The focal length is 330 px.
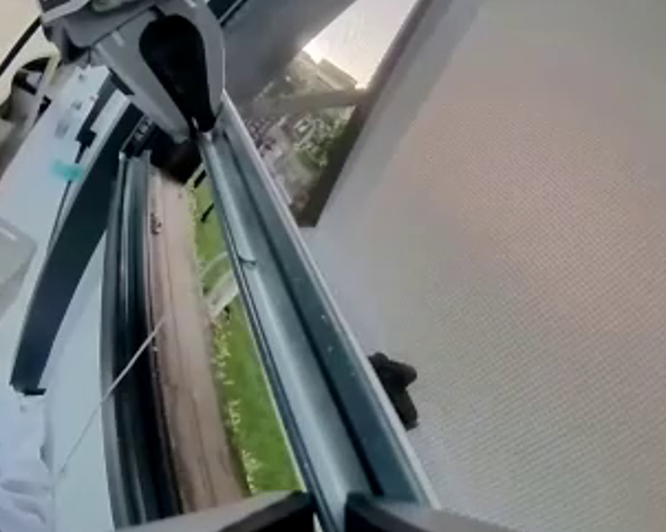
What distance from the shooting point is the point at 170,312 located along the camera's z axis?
13.15 inches

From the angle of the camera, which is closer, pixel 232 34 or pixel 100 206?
pixel 232 34

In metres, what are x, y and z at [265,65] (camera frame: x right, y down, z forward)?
(-0.102, -0.315, 0.492)

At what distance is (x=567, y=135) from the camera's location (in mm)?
325

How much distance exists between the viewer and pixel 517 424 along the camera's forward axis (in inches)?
12.70

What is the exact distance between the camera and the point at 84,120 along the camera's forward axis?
189.7 cm

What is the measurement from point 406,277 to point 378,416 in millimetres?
393

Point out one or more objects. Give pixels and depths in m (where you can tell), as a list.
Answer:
- small black catch [395,387]: 0.453 m
- screen [660,206]
- rail [283,296]
- sill [140,409]: 0.213 m

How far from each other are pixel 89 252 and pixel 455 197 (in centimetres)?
67.1

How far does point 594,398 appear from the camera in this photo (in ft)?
0.87

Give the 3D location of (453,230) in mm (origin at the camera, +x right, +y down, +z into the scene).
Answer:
(160, -50, 439)

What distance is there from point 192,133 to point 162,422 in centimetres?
22.9

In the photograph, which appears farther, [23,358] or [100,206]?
[23,358]

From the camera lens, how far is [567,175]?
32.3 cm

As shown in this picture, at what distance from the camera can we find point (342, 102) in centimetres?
56.8

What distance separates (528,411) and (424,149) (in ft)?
1.26

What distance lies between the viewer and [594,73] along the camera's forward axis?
11.81 inches

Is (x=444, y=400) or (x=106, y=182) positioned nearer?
(x=444, y=400)
